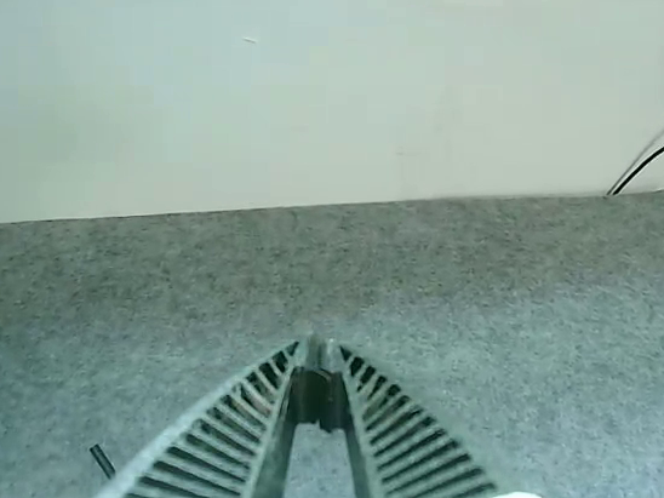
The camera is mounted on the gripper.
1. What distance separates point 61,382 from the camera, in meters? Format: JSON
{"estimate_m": 0.351}
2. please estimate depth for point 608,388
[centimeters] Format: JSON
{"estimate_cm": 37.0}
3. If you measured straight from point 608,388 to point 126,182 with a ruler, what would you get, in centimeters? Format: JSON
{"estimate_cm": 36.6}
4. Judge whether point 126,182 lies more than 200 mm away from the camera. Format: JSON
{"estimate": true}
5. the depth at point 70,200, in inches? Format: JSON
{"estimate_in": 16.0}
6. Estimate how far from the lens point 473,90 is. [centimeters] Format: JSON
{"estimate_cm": 36.6}
